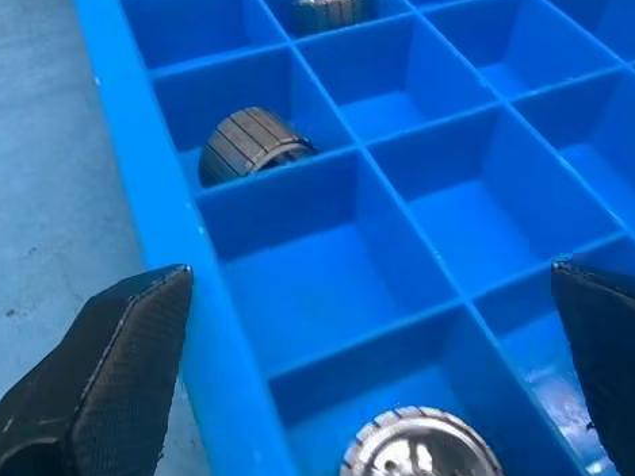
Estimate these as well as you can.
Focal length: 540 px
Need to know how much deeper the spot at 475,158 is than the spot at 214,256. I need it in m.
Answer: 0.069
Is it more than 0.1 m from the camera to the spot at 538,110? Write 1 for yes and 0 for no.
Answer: 1
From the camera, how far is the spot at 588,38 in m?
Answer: 0.187
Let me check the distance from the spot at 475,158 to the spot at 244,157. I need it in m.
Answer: 0.079
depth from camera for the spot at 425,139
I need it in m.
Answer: 0.166
